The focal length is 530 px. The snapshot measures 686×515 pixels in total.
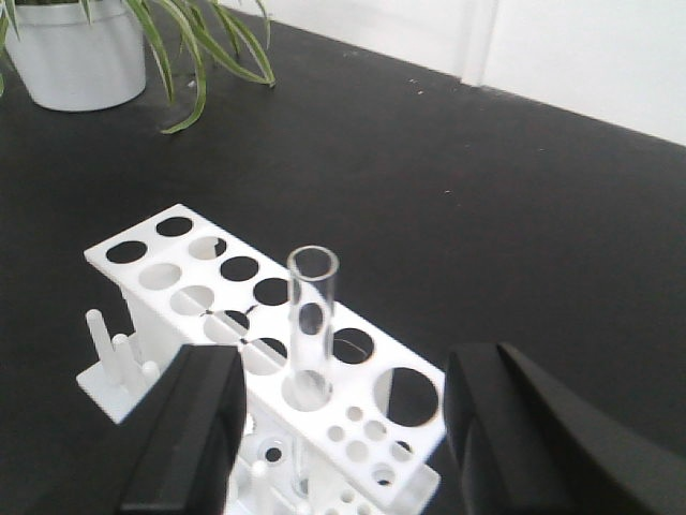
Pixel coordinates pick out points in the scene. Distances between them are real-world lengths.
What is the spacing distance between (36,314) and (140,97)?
14.68 inches

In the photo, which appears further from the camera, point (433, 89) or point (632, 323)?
point (433, 89)

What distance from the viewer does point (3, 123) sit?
62.3 centimetres

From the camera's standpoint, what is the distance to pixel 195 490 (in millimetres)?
76

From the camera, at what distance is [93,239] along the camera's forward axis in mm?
471

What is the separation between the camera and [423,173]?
0.582 meters

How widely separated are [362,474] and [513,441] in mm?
153

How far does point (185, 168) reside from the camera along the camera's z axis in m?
0.565

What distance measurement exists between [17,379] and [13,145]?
334mm

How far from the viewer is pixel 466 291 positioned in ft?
1.458

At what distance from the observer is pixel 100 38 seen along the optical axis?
0.594 m

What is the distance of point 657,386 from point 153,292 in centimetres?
34.6

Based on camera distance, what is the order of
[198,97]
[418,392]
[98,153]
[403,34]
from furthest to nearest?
[403,34] > [198,97] > [98,153] > [418,392]

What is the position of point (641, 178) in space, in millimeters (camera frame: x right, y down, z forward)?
(331, -70, 594)

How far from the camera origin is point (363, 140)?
63.2cm

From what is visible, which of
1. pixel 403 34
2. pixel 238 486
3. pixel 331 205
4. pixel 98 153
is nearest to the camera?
pixel 238 486

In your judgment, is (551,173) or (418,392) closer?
(418,392)

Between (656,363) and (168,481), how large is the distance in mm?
415

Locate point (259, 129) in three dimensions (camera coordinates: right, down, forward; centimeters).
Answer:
(-10.0, -13.6, 64.1)

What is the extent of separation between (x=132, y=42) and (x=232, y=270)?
43.2 centimetres

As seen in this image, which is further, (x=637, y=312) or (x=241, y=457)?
(x=637, y=312)

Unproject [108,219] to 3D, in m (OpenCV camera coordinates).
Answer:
(-0.217, -0.021, 0.494)

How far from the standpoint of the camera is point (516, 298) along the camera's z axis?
0.441 metres
